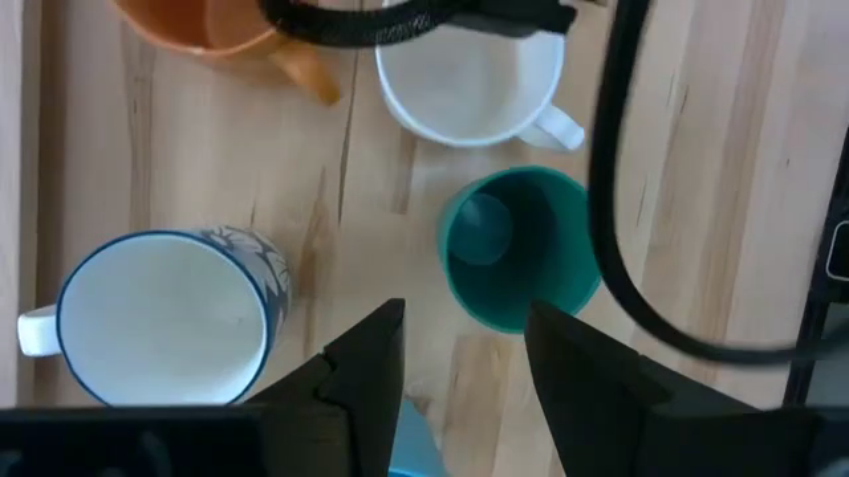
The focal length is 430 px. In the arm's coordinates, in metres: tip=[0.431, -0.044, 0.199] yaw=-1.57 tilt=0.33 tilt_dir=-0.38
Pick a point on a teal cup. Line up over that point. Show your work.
Teal cup: pixel (516, 265)
Going straight down, the gripper lands at: (410, 259)
Offset right in the image ≈ 0.065 m
Offset up in the image ≈ -0.003 m
Image right, in the arm's axes = (cos(yaw), sin(yaw)) = (cos(-1.57), sin(-1.57)) = (0.001, -1.000)
Image up, in the arm's axes = (-sin(yaw), cos(yaw)) = (1.000, 0.001)
Move = offset right * image right + offset up * image up = 0.065 * (0.001, -1.000) + (-0.003) * (1.000, 0.001) = (-0.003, -0.065) m
Target = tip + move = (0.431, -0.044) + (-0.003, -0.065) = (0.428, -0.109) m
Distance to move = sqrt((-0.003)^2 + (-0.065)^2) = 0.065 m
Lined up already (within 0.02 m)? 0.065 >= 0.02, so no
